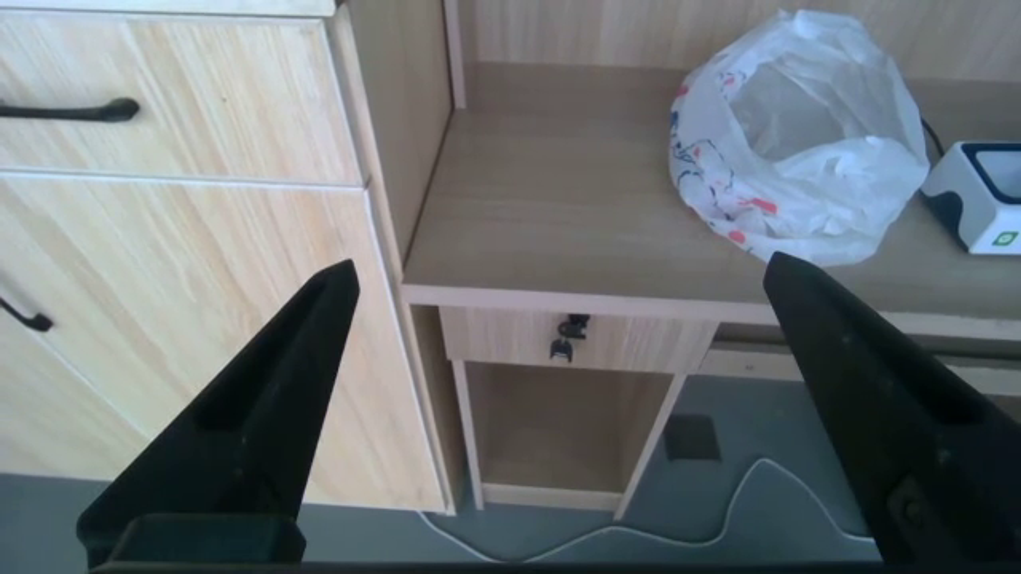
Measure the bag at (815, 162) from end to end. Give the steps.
True span ≈ 27.4 cm
Endpoints: (719, 51), (883, 240)
Apparent span = √((883 − 719)² + (240 − 51)²) = 250 px
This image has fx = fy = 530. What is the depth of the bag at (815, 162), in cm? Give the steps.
Distance = focal length × true span ÷ apparent span = 530 × 27.4 ÷ 250 = 58.1 cm
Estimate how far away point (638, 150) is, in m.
0.628
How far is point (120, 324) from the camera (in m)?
0.576
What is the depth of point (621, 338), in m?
0.552
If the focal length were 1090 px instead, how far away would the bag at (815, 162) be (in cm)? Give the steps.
Distance = focal length × true span ÷ apparent span = 1090 × 27.4 ÷ 250 = 119.5 cm
